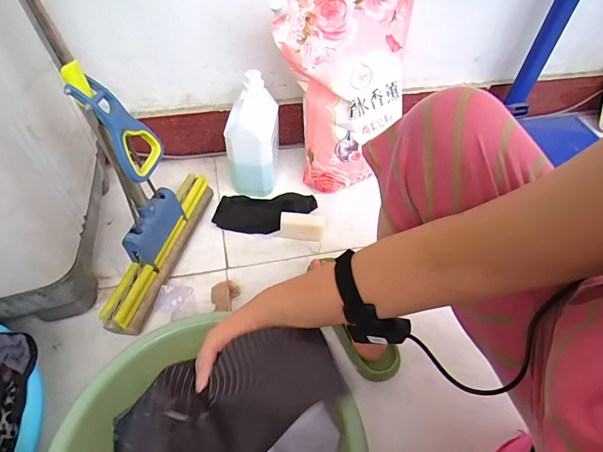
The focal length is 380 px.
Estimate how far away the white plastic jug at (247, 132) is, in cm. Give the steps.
Endpoints: (251, 69), (251, 196)
True size ≈ 28.9 cm
Size in the image = 196 - 69 = 127 px
Distance from the camera = focal length · true size / size in the image = 380 · 28.9 / 127 = 86.5 cm
